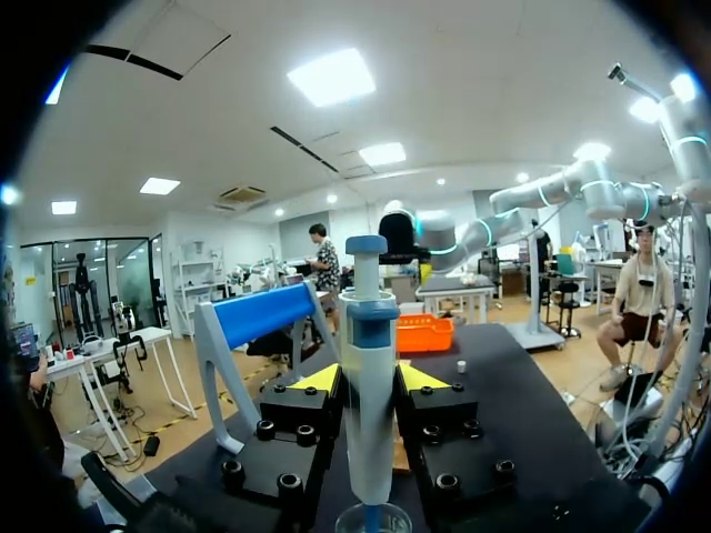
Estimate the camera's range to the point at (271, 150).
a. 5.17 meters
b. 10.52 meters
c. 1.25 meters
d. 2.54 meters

d

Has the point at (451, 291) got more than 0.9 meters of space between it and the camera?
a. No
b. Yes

b

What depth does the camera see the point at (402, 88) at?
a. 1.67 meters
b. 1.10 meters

a

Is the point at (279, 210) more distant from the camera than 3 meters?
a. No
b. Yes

b

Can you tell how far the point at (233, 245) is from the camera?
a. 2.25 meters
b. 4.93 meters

b

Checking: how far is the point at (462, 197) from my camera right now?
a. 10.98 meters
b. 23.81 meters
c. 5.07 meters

c

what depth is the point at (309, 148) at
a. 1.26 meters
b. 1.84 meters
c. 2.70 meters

c

